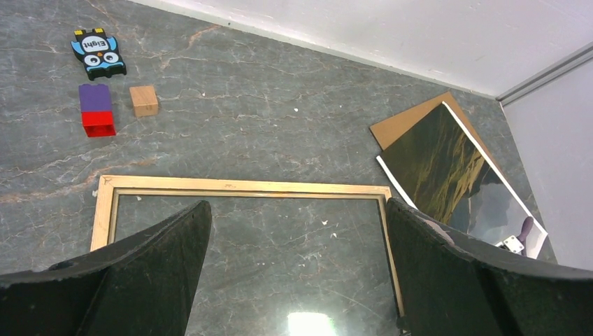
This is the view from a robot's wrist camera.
Input: please estimate depth for the blue owl toy
In cm, please. A rough figure will do. Number only.
Output: 41
Input: Looking at this picture, how long is the purple-and-red block? In cm, please. A rough figure will do. Number only.
Output: 6
Input: What is the distance between the camera and the small wood cube? In cm, please. A rough figure will do. Number only.
Output: 40
Input: How far from the purple-and-red block at (x=93, y=94) is the blue owl toy at (x=95, y=48)? In cm, please. A rough figure will do. Number only.
Output: 8
